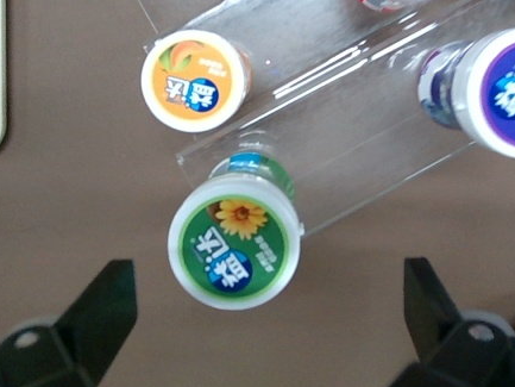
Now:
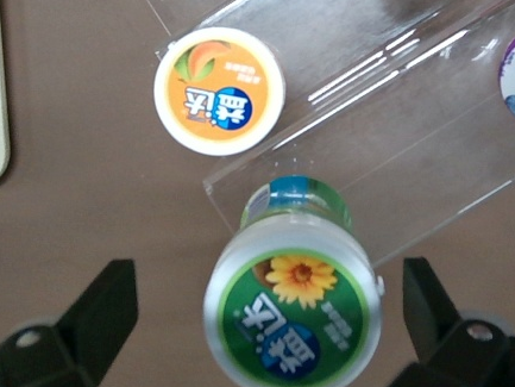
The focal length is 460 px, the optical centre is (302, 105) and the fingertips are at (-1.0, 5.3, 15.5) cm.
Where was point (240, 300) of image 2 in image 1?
[196, 231]
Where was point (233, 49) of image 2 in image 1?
[206, 48]
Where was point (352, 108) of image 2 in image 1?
[301, 102]
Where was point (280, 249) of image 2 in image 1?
[227, 195]
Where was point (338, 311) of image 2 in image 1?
[267, 243]
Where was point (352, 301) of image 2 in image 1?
[277, 236]
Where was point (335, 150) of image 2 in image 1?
[285, 135]
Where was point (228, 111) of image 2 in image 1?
[200, 97]
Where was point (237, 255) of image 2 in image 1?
[195, 198]
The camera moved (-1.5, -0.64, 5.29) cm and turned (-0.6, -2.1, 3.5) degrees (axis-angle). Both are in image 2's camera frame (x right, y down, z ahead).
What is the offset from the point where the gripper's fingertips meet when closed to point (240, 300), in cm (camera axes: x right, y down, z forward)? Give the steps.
Same point in image 1: (196, 231)
Lens distortion: small
Corrected for the turn = (196, 231) rotated by (0.6, 2.1, -3.5) degrees = (222, 231)
Disparity in y = 231 - 300 = -69 px
Pixels from centre = 231 - 105 = 126 px
Depth = (focal length · move down - pixels from centre · move ahead) / disparity = (460 · (-0.64) - 126 · 5.29) / (-69) = (-294.4 - 666.54) / (-69) = -960.94 / (-69) = 13.9 cm
Right of the camera = (x - centre x) · depth / focal length = (240 - 302) · 13.9 / 460 = -1.9 cm
Down from the camera = (y - centre y) · depth / focal length = (300 - 105) · 13.9 / 460 = 5.9 cm
Offset = (right, down, depth) - fingertips = (-1.9, 5.9, 13.9) - (-1.0, 5.3, 15.5) = (-0.9, 0.6, -1.6) cm
Between the fingers? yes
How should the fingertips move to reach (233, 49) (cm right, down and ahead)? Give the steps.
Same point in image 1: (206, 48)
Lens distortion: small
Corrected for the turn = (206, 48) rotated by (0.6, 2.1, -3.5) degrees = (220, 49)
Disparity in x = 220 - 233 = -13 px
Pixels from centre = 220 - 302 = -82 px
Depth = (focal length · move right - pixels from centre · move ahead) / disparity = (460 · (-1.5) - (-82) · 5.29) / (-13) = (-690 - (-433.78)) / (-13) = -256.22 / (-13) = 19.7 cm
Right of the camera = (x - centre x) · depth / focal length = (233 - 302) · 19.7 / 460 = -3.0 cm
Down from the camera = (y - centre y) · depth / focal length = (49 - 105) · 19.7 / 460 = -2.4 cm
Offset = (right, down, depth) - fingertips = (-3.0, -2.4, 19.7) - (-1.0, 5.3, 15.5) = (-2.0, -7.7, 4.2) cm
Between the fingers? no
